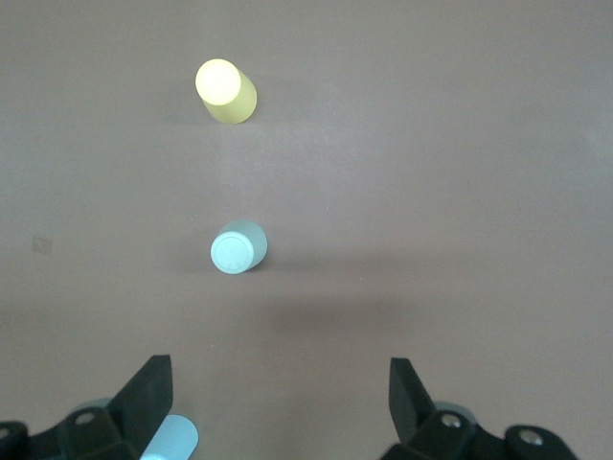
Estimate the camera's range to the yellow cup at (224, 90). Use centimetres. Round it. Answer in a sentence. I'd estimate 46cm.
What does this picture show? A black two-fingered gripper is held over a plain greyish surface with a few pastel cup-like objects on it.
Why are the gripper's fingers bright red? The gripper's fingers are black, not bright red.
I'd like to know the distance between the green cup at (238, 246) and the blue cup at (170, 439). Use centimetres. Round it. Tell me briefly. Estimated: 31cm.
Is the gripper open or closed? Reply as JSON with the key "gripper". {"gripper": "open"}
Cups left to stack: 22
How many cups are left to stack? There are 22 cups left to stack.
